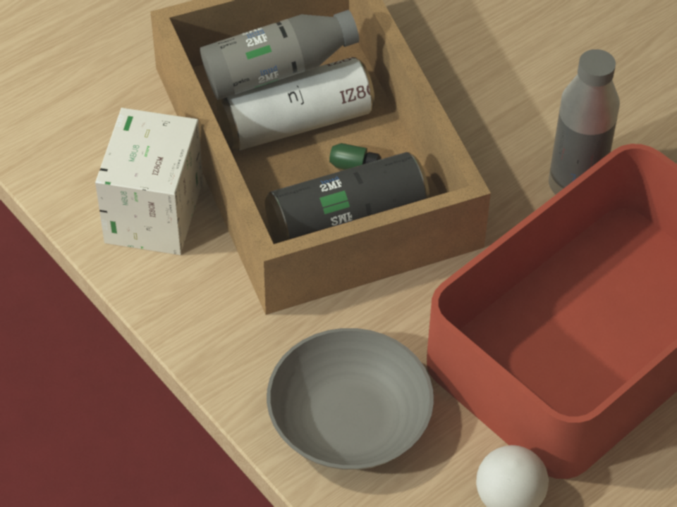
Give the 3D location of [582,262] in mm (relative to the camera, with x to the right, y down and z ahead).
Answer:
(208, 8, 1575)

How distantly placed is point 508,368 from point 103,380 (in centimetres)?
108.2

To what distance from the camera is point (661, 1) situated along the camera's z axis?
177.0cm

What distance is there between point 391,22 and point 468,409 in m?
0.374

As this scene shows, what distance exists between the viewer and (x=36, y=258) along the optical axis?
2.610m

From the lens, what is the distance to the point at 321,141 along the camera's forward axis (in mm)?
1654

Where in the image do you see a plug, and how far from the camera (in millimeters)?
[350, 155], 1617 millimeters

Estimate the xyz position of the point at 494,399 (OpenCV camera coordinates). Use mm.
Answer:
(122, 115, 1441)

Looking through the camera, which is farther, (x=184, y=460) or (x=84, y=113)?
(x=184, y=460)

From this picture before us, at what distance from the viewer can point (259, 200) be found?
1.613 metres

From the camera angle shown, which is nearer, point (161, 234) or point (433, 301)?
point (433, 301)

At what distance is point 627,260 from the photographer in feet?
5.172

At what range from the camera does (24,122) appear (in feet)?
5.473

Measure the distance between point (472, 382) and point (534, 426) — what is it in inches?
2.59

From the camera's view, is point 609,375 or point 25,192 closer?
point 609,375

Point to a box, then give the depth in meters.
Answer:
(149, 181), 1.520 meters

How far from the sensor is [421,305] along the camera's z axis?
5.083 ft

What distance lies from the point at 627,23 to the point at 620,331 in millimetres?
361

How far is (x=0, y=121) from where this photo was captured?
5.476 feet
